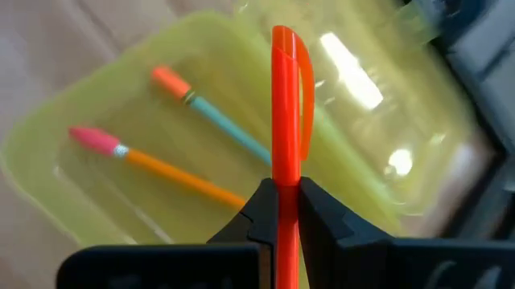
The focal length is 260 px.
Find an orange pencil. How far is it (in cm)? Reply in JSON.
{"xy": [93, 139], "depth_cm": 14.8}
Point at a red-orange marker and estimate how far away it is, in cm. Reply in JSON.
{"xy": [290, 56], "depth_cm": 9.8}
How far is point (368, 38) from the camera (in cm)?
24.0
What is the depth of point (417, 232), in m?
0.243
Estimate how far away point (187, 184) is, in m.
0.174
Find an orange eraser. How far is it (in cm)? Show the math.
Location: (169, 79)
Endpoints: (155, 67), (186, 93)
Span in the image = sqrt((186 - 155)^2 + (93 - 67)^2) = 40 px
Physical span: about 2.6 cm
Distance from the camera = focal length * physical span / span in the image = 260 * 2.6 / 40 = 16.9 cm
